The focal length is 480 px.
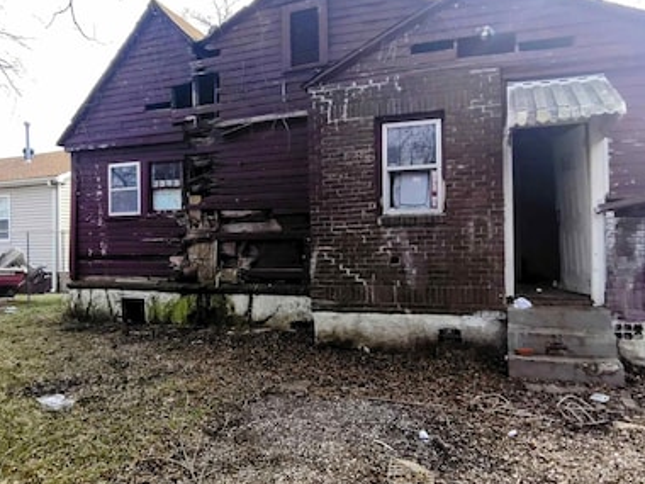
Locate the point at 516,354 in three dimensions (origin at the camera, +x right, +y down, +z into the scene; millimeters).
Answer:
(2285, 1325, 5894)

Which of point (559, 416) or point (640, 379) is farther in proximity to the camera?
point (640, 379)

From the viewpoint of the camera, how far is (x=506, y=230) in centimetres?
650

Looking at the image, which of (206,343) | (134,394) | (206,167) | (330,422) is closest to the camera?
(330,422)

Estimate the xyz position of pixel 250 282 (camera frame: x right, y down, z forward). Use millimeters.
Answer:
(-1422, 785, 9299)

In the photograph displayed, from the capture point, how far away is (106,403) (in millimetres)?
5242

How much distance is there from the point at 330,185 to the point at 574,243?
12.0 ft

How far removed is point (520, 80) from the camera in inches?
258

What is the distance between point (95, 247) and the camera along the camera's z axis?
1075cm

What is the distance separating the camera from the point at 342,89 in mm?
7168

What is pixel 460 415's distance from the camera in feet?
15.9

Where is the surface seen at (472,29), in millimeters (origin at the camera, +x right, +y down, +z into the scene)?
(2015, -2880, 6669)

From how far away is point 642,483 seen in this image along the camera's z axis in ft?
11.7

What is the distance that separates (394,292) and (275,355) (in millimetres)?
1988

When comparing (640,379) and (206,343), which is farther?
(206,343)

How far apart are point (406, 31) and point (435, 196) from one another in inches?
93.0

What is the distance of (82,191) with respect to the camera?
10852 mm

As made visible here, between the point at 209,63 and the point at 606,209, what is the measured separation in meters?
7.60

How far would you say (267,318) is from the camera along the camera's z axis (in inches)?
355

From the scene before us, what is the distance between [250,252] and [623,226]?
19.9 ft

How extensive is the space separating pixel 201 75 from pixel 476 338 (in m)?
7.35

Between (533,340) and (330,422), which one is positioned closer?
(330,422)

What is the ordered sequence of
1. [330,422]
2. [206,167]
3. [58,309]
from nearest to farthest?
[330,422] → [206,167] → [58,309]
